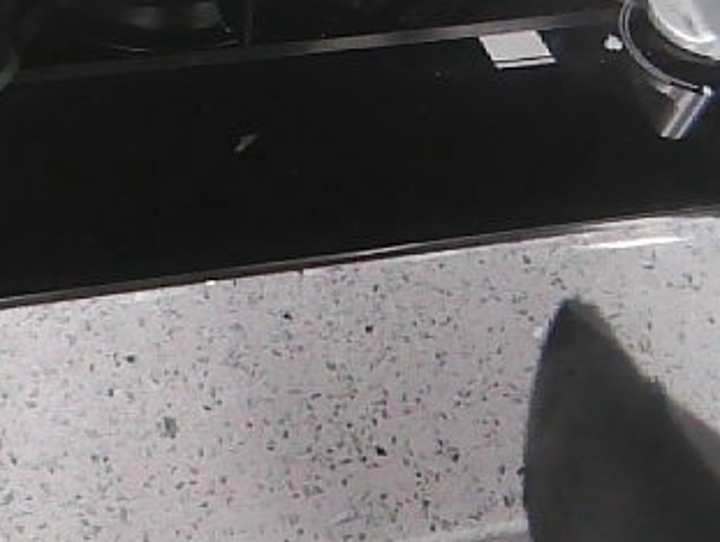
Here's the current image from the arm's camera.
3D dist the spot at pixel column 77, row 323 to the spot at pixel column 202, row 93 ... 9.1 centimeters
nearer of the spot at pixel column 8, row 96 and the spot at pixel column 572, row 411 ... The spot at pixel column 572, row 411
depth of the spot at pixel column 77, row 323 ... 32.5 centimeters
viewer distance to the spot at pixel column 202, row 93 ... 37.1 centimeters
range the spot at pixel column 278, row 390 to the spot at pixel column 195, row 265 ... 4.6 centimeters
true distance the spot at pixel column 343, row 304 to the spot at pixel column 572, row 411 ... 23.1 centimeters
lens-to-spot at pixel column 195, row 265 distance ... 33.8 centimeters
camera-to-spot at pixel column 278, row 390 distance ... 32.5 centimeters
